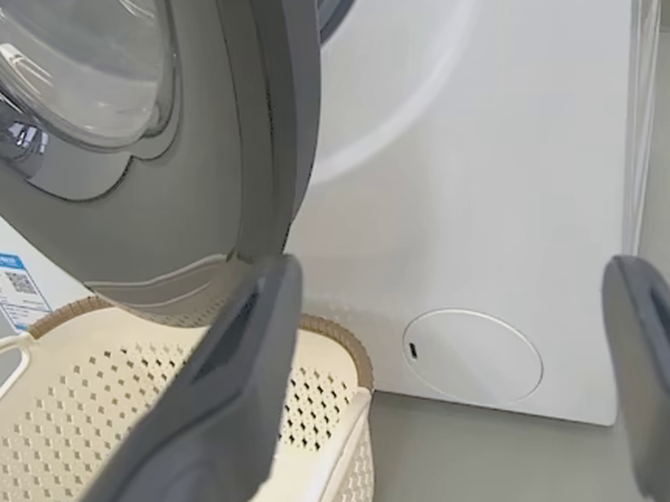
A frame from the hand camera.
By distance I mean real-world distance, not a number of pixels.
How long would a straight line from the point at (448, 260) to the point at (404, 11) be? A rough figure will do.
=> Straight line: 167 millimetres.
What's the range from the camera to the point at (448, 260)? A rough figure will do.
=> I'd say 494 millimetres.
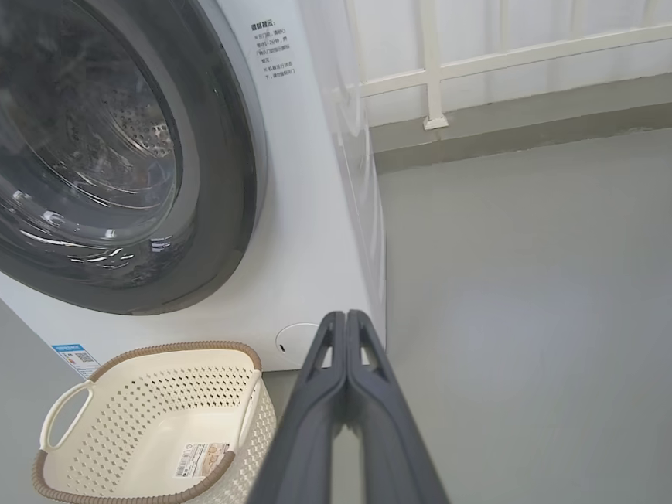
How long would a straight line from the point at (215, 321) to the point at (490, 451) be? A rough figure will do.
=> Straight line: 397 millimetres.
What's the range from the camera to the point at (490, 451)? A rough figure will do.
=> I'd say 449 millimetres.
